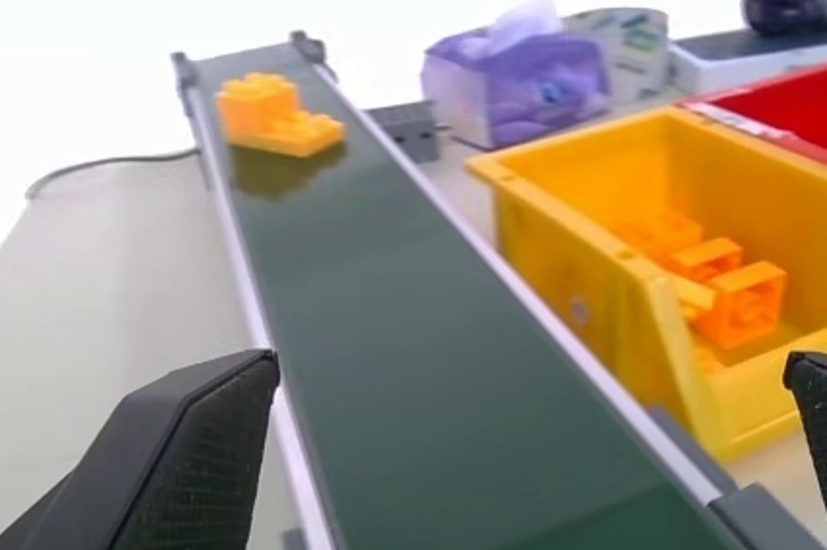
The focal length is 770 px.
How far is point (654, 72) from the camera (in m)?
0.632
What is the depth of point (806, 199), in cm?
31.9
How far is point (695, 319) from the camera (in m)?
0.336
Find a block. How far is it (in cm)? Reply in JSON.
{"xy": [746, 309], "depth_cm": 33.3}
